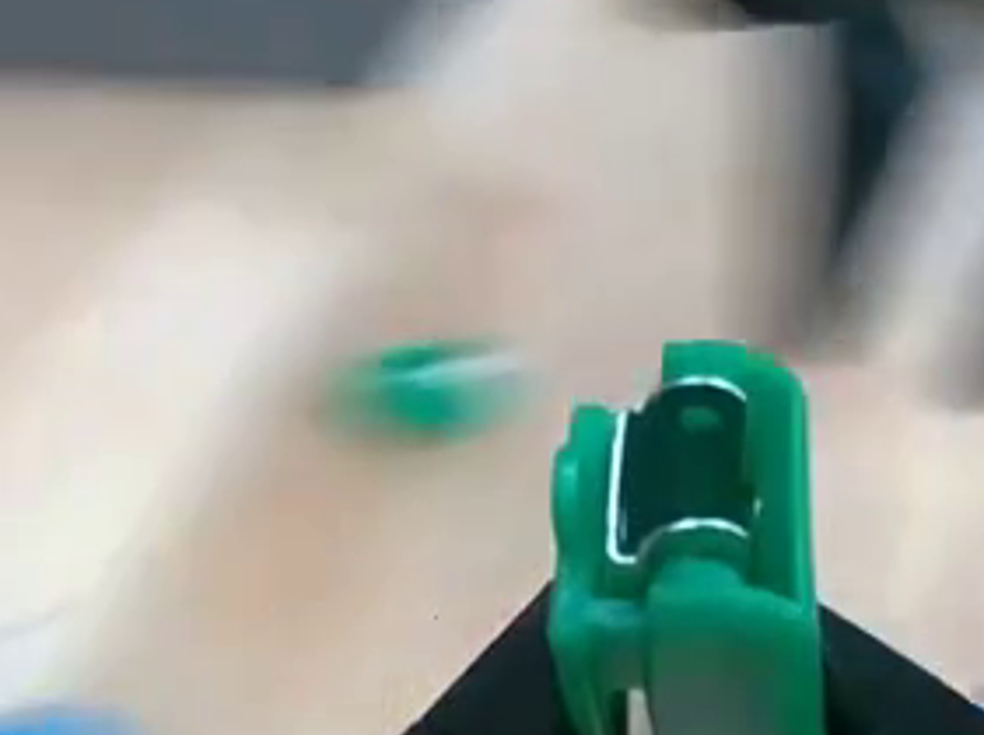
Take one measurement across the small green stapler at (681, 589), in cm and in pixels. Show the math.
Real size ≈ 1.7 cm
Endpoints: (552, 597), (814, 581)
Size in the image = √((814 - 552)² + (597 - 581)²) = 262 px
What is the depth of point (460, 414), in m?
0.321
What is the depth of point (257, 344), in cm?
30.2
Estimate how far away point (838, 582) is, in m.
0.369
